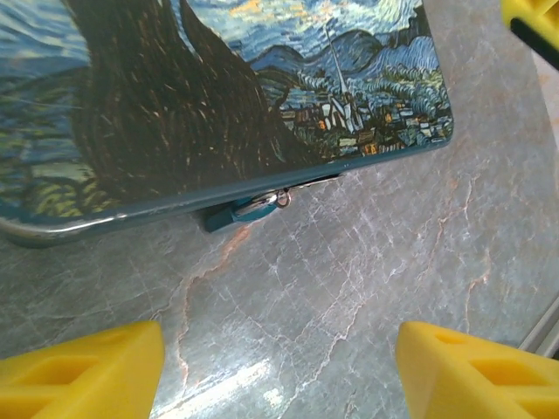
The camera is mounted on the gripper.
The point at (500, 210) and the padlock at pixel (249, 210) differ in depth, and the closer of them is the padlock at pixel (249, 210).
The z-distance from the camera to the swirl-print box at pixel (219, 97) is 8.3 centimeters.
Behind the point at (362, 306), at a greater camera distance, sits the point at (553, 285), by 19.7 centimeters.
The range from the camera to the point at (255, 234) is 17.2 centimeters.
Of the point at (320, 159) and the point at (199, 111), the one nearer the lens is the point at (199, 111).
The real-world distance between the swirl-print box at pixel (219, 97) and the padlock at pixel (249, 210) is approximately 5.7 centimeters.
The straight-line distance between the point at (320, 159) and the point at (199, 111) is 3.8 centimeters.
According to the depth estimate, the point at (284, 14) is 10.0 centimeters from the camera.
